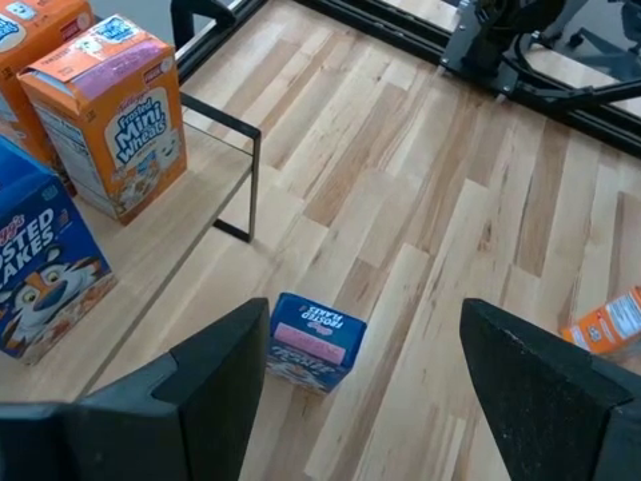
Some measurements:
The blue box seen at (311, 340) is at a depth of 32.5 cm.
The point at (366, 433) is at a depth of 41.7 cm.
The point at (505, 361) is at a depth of 8.3 cm.
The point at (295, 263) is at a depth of 49.5 cm.
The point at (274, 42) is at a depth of 67.6 cm.
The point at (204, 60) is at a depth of 62.9 cm.
